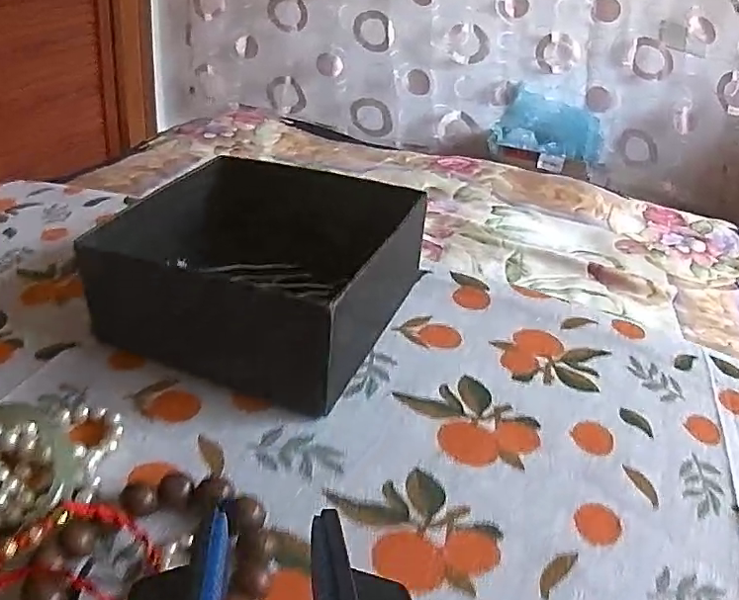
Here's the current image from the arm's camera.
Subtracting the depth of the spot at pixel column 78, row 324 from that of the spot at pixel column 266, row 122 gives 1210 millimeters.
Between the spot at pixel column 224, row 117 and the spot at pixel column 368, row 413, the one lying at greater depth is the spot at pixel column 224, row 117.
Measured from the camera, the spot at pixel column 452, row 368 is 286 millimeters away.
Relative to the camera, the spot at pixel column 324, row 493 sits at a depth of 215 millimeters.
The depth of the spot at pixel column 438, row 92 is 2047 millimeters.
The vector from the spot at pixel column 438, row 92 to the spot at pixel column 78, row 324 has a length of 1947 millimeters.
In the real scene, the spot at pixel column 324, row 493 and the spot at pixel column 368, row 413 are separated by 48 millimeters, point to point.
